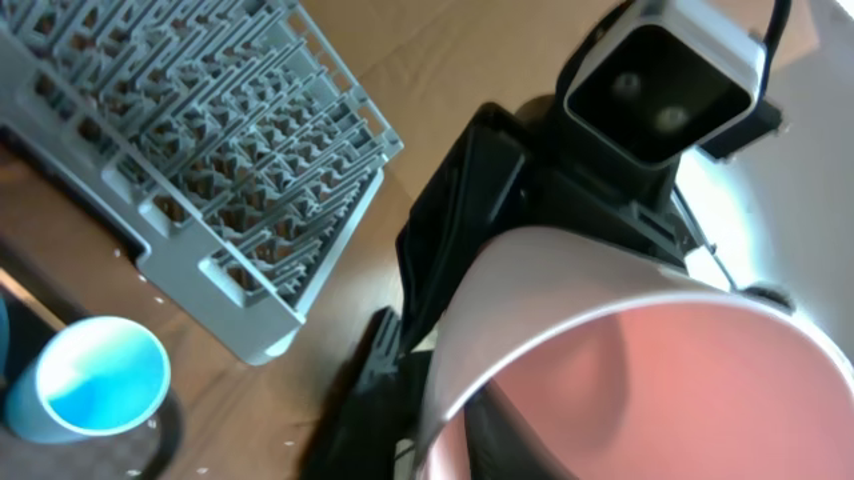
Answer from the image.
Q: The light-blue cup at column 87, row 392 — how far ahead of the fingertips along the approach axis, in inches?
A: 6.7 in
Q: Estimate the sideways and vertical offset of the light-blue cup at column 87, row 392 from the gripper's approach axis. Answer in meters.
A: left: 0.260 m; down: 0.175 m
